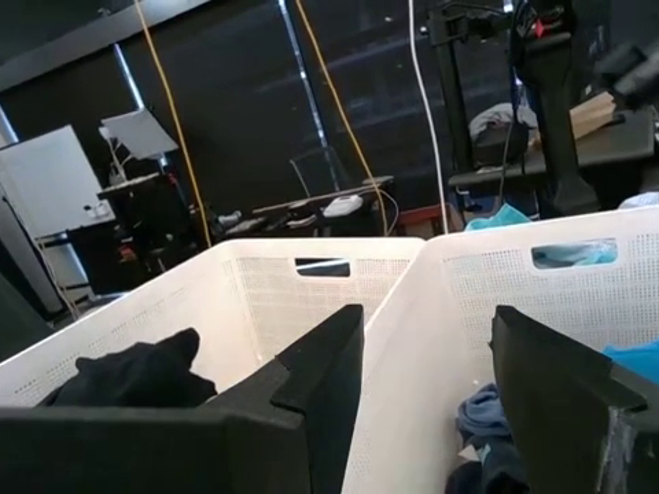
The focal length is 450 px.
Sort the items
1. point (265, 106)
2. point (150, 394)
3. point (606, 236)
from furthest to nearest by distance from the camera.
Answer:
point (265, 106) > point (606, 236) > point (150, 394)

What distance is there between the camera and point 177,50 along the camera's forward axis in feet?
11.348

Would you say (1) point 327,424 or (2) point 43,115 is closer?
(1) point 327,424

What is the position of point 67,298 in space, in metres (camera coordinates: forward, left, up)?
(4.068, 2.244, -0.448)

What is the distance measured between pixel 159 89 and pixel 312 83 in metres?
1.235

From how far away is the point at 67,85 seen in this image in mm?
3805

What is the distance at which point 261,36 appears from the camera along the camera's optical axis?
10.657 feet

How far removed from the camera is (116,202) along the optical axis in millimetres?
2600

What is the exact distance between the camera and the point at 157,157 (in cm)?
366.0

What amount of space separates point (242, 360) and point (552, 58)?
62.2 centimetres

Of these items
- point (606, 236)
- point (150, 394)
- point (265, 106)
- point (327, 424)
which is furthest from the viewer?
point (265, 106)

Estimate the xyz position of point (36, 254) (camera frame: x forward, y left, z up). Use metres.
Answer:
(4.140, 2.544, -0.068)

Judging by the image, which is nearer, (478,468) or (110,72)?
(478,468)

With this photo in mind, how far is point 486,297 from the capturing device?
0.486m

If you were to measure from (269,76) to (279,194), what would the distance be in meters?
0.862

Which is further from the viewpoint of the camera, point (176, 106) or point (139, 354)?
point (176, 106)

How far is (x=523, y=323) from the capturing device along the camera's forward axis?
8.7 centimetres

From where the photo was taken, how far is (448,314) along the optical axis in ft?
1.636

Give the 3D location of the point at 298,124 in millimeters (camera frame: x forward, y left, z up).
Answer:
(3337, 218, 908)

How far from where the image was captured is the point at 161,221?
2508 mm

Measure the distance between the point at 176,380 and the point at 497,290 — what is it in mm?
333

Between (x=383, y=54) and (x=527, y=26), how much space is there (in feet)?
8.703

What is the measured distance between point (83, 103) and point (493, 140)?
3695 mm
